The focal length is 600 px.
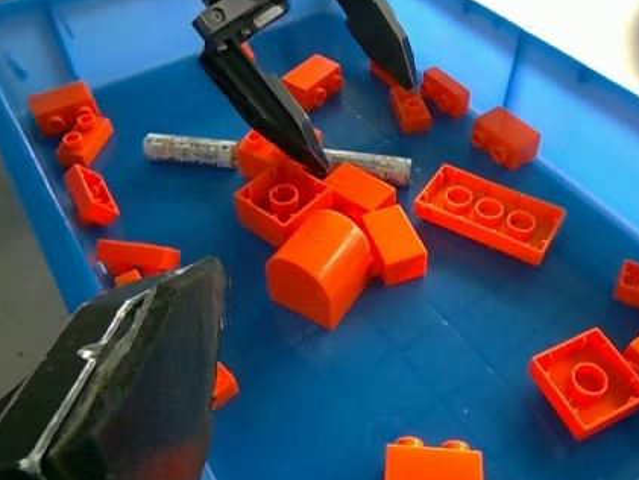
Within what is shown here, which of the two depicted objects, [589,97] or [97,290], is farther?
[589,97]

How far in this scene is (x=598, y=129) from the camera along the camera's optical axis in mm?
253

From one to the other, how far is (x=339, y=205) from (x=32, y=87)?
0.595ft

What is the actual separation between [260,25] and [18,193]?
11.4 cm

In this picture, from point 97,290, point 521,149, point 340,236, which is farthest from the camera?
point 521,149

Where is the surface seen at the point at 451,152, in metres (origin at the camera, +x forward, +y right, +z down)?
(0.298, 0.067, -0.044)

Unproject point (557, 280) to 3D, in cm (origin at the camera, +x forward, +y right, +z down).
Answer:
(24.4, 9.9, 1.7)

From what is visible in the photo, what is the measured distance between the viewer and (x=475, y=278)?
24.8 cm

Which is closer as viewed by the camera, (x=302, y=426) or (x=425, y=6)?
(x=302, y=426)

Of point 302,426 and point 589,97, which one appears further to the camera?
point 589,97

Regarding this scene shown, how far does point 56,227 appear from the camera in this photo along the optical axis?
0.216 metres

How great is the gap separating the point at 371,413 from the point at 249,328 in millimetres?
59

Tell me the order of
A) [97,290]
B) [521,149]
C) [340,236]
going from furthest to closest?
[521,149]
[340,236]
[97,290]

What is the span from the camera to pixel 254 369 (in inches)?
9.01

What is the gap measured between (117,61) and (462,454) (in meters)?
0.271

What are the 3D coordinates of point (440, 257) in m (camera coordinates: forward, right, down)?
(0.257, 0.053, 0.008)

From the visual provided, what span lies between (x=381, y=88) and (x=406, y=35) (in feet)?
0.125

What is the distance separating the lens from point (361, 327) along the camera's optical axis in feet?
0.777

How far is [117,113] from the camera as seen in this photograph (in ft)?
1.075

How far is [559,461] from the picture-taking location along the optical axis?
0.196m

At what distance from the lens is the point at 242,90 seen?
0.254 meters

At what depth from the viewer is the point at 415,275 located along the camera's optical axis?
9.77 inches
